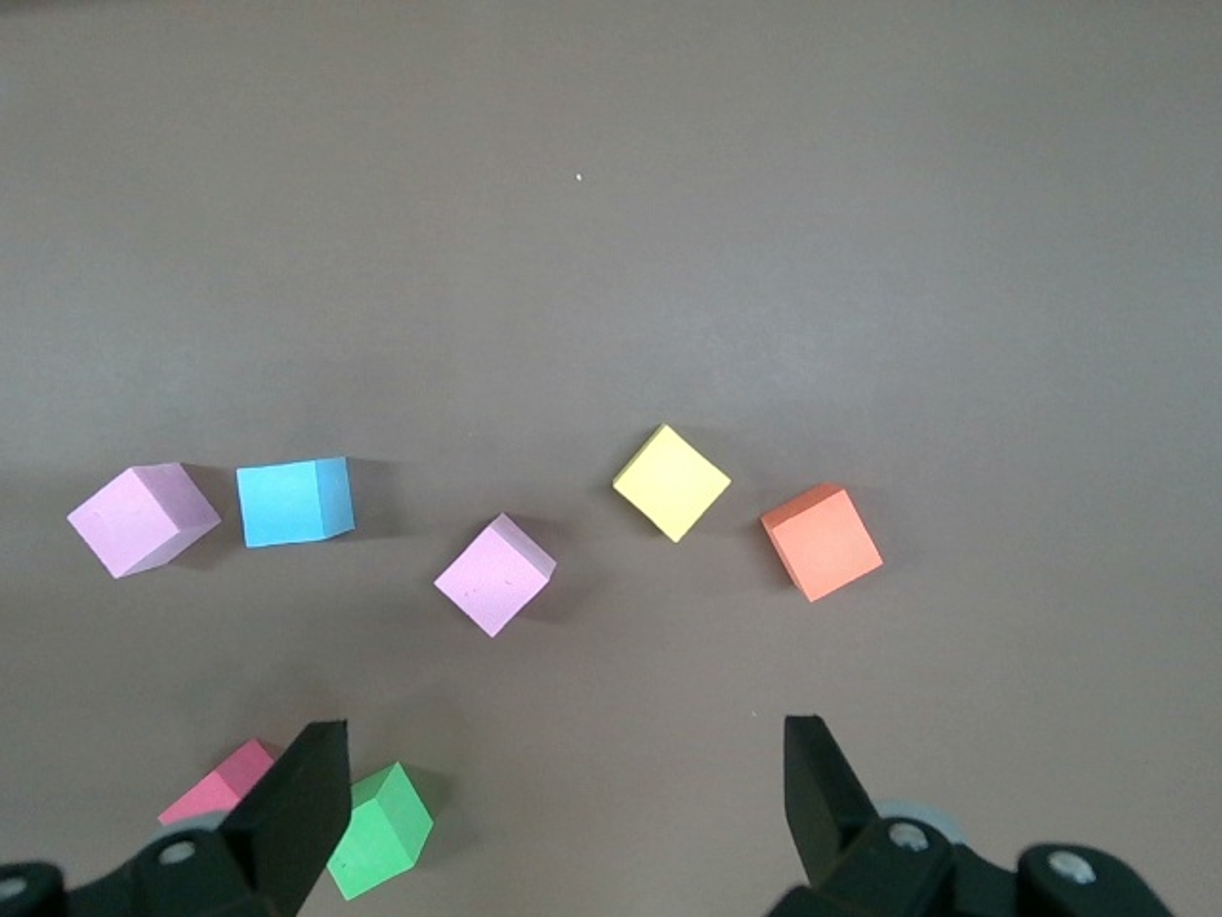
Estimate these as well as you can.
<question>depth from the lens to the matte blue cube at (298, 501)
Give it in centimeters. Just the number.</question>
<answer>53.5</answer>
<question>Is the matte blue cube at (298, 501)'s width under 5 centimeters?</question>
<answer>no</answer>
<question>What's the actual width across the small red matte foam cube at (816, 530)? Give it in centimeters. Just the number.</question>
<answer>6.2</answer>
